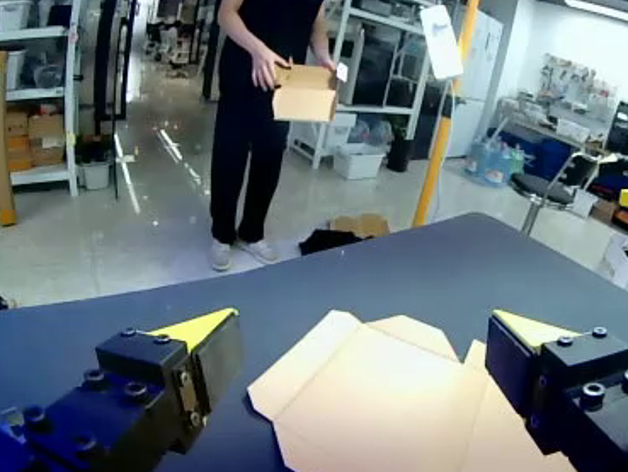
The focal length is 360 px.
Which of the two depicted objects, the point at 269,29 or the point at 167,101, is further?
the point at 167,101

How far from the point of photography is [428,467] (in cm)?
27.1

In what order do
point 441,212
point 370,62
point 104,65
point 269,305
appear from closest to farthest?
point 269,305 < point 104,65 < point 441,212 < point 370,62

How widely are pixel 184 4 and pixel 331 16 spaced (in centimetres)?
352.0

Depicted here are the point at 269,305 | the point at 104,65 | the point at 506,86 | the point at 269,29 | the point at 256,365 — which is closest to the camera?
the point at 256,365

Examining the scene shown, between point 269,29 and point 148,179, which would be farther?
point 148,179

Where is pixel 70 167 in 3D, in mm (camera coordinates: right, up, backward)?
(-1574, 363, -1889)

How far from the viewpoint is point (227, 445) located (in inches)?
10.95

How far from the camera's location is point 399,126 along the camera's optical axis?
3524 mm

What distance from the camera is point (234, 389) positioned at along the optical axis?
1.100 feet

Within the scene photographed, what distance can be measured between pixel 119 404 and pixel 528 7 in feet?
18.11

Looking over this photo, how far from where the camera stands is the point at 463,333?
0.44 meters

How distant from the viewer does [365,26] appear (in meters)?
2.84

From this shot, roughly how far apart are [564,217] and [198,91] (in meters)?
5.41

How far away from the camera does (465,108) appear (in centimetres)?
386.9

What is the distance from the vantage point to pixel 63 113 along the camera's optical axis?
5.947 feet

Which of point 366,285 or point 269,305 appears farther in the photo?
point 366,285

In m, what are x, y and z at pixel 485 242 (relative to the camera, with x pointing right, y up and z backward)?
(0.354, -0.021, -0.687)

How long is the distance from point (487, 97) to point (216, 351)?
16.012ft

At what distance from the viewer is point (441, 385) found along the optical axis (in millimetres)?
361

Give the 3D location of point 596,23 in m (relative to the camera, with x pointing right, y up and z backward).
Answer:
(3.663, 2.721, -2.996)

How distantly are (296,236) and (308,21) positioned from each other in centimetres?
120.4

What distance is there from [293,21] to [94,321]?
1.24 m
